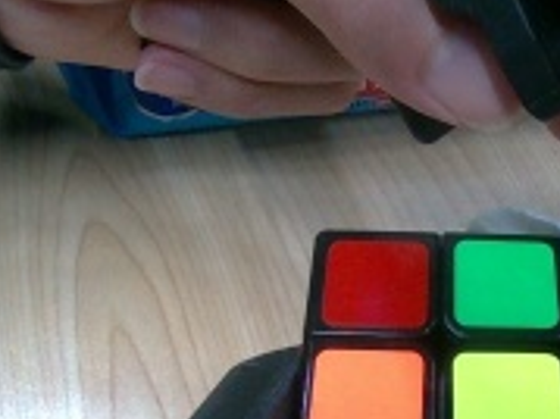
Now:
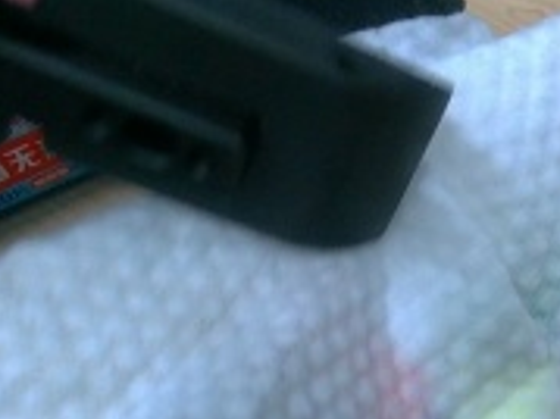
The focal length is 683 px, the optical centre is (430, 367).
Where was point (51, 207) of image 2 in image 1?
[362, 122]
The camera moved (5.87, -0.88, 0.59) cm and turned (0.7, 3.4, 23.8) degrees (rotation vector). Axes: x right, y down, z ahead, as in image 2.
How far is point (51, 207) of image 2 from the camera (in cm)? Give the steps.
In image 1: (362, 122)
Lens distortion: small
Corrected for the turn = (362, 122) rotated by (-0.7, -3.4, -23.8) degrees = (230, 185)
Parallax in x = 230 - 51 = 179 px
Pixels from centre = 230 - 430 = -200 px
Depth = (focal length * move right - pixels from centre * move ahead) / parallax = (683 * 5.87 - (-200) * 0.59) / 179 = (4009.21 - (-118)) / 179 = 4127.21 / 179 = 23.1 cm
